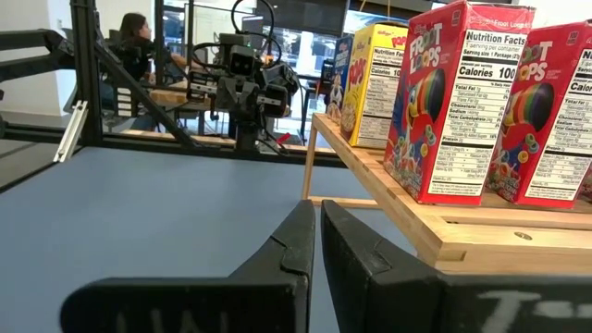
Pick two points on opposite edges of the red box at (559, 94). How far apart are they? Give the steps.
Actual span: about 11.4 cm
Opposite edges: (530, 203), (578, 23)
Apparent span = sqrt((578 - 530)^2 + (203 - 23)^2) = 186 px
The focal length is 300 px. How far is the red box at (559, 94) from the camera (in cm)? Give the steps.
Depth = focal length * actual span / apparent span = 300 * 11.4 / 186 = 18.4 cm
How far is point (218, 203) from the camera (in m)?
0.524
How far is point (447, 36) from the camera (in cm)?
17.0
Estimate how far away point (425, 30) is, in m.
0.197
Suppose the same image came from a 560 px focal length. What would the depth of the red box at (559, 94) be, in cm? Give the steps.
Depth = focal length * actual span / apparent span = 560 * 11.4 / 186 = 34.3 cm
